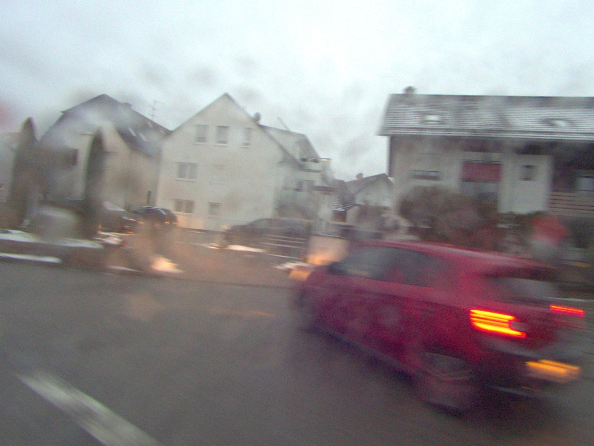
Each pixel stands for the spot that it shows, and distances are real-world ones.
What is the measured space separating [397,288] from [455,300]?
2.23ft

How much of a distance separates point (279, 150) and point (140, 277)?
821 inches

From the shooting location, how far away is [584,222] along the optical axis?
59.3ft

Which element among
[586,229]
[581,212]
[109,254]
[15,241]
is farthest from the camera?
[586,229]

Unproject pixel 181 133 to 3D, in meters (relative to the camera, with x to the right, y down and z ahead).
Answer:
(-9.24, -6.87, 30.25)

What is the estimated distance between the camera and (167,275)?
355 inches

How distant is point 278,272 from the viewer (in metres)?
11.6

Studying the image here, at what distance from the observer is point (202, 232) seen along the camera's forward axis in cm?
2936

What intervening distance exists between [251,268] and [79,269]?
474cm

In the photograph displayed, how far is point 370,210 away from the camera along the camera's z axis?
1545 inches

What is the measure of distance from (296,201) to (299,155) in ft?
25.1

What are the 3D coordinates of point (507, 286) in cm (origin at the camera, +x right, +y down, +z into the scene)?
(182, 53, 305)

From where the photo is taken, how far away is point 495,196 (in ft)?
57.3

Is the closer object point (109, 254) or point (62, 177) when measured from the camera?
point (109, 254)

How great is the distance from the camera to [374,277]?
428 centimetres

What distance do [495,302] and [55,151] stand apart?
115 ft

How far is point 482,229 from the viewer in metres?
13.8

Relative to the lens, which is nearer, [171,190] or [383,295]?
[383,295]

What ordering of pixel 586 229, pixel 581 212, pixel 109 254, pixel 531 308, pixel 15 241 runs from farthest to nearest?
pixel 586 229 → pixel 581 212 → pixel 15 241 → pixel 109 254 → pixel 531 308

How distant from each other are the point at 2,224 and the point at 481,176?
19.2 metres

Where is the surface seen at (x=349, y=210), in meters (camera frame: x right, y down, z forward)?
(7.22, -1.64, 49.29)

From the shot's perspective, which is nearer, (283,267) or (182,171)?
(283,267)

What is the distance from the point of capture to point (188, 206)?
34.3 meters
